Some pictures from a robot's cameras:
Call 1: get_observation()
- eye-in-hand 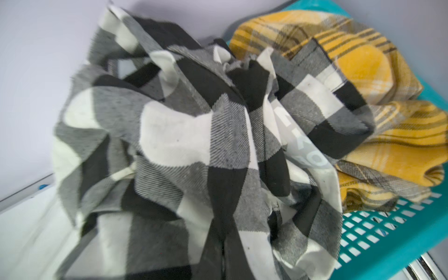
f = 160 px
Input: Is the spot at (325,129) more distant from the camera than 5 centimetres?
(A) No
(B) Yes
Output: (B)
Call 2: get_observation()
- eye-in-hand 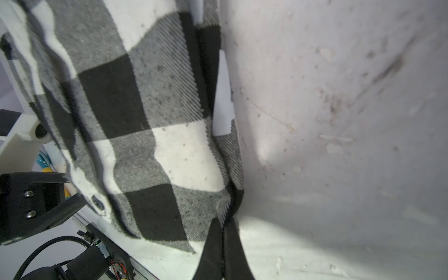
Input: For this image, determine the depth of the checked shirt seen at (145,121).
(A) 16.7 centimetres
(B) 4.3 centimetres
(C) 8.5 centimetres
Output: (C)
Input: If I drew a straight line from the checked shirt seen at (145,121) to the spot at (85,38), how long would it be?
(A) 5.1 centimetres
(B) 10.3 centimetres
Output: (A)
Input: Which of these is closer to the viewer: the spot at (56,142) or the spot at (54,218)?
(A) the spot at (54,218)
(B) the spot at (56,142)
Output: (B)
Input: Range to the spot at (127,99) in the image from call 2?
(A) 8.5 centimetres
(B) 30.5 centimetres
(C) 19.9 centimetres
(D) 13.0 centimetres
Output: (A)
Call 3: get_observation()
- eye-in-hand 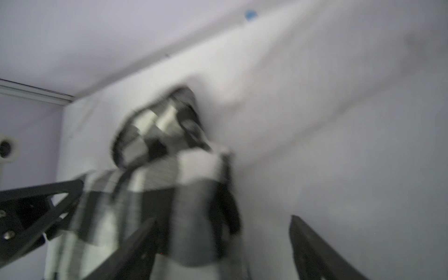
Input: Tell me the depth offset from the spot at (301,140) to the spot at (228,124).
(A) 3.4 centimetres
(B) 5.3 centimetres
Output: (A)
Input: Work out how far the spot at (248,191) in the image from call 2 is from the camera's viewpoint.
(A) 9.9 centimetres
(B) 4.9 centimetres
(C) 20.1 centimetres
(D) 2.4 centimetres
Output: (A)
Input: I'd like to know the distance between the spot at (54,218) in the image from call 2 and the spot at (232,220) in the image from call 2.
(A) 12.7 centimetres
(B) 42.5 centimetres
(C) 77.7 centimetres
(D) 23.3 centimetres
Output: (D)
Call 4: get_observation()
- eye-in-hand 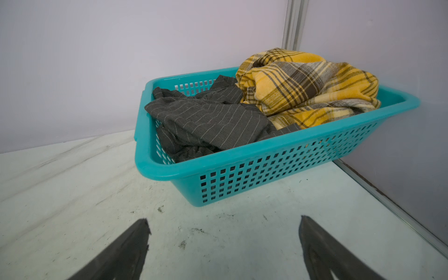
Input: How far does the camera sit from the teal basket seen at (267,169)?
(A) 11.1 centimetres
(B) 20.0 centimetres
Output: (B)
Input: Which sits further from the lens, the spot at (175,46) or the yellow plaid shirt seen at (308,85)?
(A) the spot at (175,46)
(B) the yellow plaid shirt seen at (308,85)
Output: (A)
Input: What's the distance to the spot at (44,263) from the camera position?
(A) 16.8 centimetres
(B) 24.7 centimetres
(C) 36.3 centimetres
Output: (A)
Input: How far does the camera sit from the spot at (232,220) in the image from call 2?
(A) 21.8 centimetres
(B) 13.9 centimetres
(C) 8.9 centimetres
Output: (C)
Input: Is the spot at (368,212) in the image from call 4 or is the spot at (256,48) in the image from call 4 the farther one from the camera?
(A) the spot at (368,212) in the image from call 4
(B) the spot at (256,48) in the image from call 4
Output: (B)
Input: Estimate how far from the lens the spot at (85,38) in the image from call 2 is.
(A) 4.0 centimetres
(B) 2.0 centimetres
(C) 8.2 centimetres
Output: (C)
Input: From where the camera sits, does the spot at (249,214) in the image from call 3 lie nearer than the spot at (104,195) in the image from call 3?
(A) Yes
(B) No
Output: (A)
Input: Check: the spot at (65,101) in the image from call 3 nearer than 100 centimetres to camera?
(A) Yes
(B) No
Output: (A)
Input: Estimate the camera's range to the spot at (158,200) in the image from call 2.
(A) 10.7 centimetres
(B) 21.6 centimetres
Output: (A)
